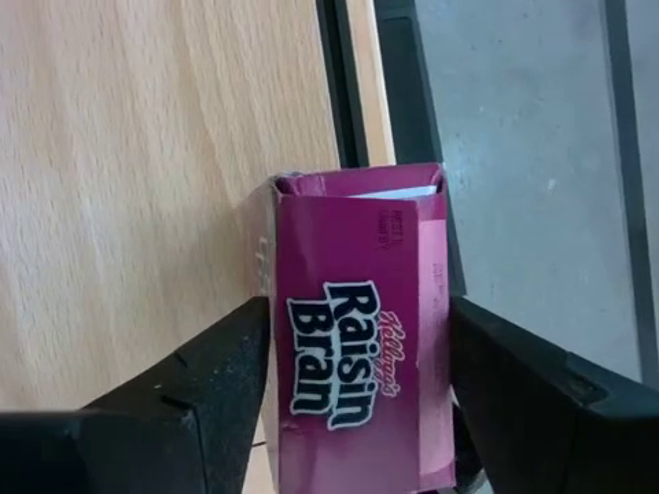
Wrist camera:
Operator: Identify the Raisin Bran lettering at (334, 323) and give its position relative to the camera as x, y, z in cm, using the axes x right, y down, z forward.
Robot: (0.2, 1.6, 9.2)
